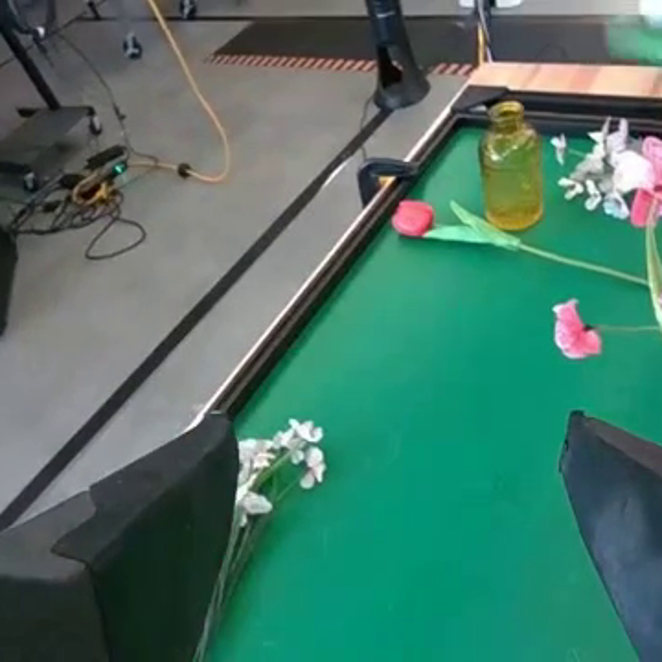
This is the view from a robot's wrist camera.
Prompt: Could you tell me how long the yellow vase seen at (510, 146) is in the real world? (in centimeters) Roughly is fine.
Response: The longest visible dimension of the yellow vase seen at (510, 146) is 13 centimeters.

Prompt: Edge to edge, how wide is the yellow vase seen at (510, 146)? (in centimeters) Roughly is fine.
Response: A gripper closing on the yellow vase seen at (510, 146) needs an opening of about 6 centimeters.

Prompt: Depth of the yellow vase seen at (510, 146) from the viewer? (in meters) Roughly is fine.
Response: The yellow vase seen at (510, 146) sits 0.59 meters from the camera.

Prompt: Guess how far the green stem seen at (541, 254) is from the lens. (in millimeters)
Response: Measured from the camera, the green stem seen at (541, 254) is 617 millimeters away.

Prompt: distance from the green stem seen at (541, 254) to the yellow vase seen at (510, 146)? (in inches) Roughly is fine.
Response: The distance separating the green stem seen at (541, 254) and the yellow vase seen at (510, 146) is roughly 5 inches.

